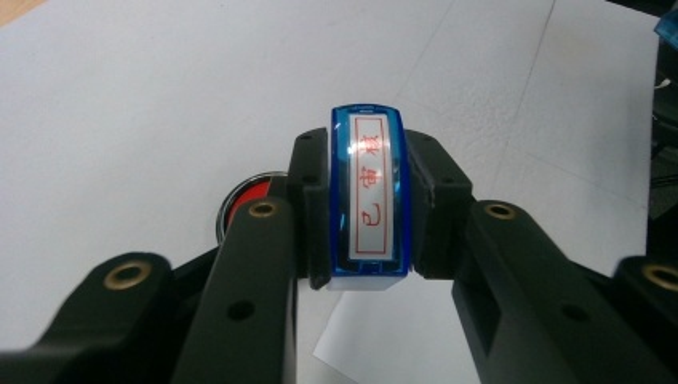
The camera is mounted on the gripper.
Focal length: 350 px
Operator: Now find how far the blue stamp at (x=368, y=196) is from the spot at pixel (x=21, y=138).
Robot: 25.6 cm
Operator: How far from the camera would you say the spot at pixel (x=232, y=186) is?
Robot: 22.5 cm
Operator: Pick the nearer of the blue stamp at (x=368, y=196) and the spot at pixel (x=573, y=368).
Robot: The spot at pixel (x=573, y=368)
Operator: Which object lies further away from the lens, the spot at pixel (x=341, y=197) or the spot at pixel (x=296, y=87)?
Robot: The spot at pixel (x=296, y=87)
